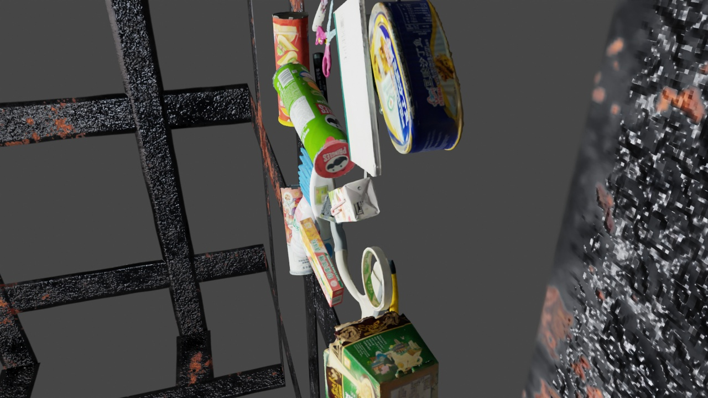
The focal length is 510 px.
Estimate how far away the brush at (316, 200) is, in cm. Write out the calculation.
Edge pixels: (302, 147), (333, 256)
Physical span across the line of sight ≈ 22.3 cm
Apparent span = √((333 - 302)² + (256 - 147)²) = 113 px
Distance = focal length · physical span / apparent span = 510 · 22.3 / 113 = 100.6 cm
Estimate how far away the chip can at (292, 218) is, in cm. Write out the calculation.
Edge pixels: (294, 187), (302, 275)
Physical span across the line of sight ≈ 21.6 cm
Apparent span = √((302 - 294)² + (275 - 187)²) = 88 px
Distance = focal length · physical span / apparent span = 510 · 21.6 / 88 = 125.2 cm
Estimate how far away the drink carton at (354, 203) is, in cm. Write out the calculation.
Edge pixels: (330, 211), (376, 197)
Physical span across the line of sight ≈ 7.0 cm
Apparent span = √((376 - 330)² + (211 - 197)²) = 48 px
Distance = focal length · physical span / apparent span = 510 · 7.0 / 48 = 74.4 cm
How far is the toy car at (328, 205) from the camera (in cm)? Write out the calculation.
Edge pixels: (329, 191), (330, 222)
Physical span across the line of sight ≈ 5.2 cm
Apparent span = √((330 - 329)² + (222 - 191)²) = 31 px
Distance = focal length · physical span / apparent span = 510 · 5.2 / 31 = 85.5 cm
